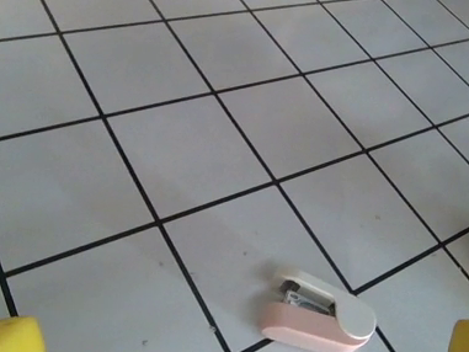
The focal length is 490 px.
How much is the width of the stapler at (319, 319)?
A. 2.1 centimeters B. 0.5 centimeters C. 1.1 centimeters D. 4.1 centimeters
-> D. 4.1 centimeters
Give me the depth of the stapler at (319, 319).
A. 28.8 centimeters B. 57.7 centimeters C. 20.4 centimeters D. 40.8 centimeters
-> A. 28.8 centimeters
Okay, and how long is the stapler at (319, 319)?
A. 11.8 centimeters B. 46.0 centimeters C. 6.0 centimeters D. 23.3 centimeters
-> C. 6.0 centimeters
